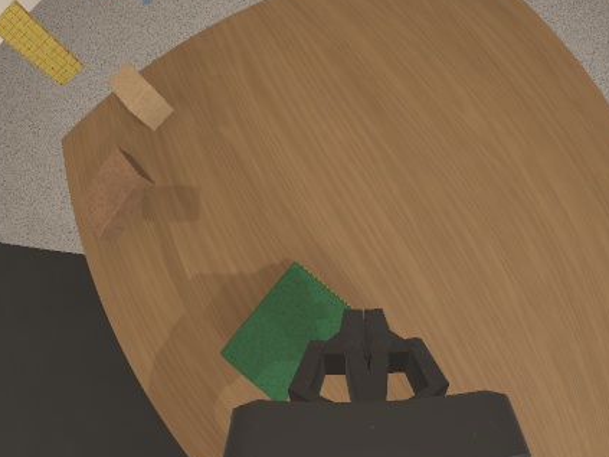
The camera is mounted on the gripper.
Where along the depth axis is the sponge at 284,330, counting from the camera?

approx. 10.2 inches

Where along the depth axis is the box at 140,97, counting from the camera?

approx. 11.2 inches

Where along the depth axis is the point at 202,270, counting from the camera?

approx. 12.0 inches

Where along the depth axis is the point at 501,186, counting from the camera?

approx. 11.1 inches

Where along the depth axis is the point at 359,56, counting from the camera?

approx. 12.7 inches

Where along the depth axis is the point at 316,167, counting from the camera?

approx. 12.1 inches

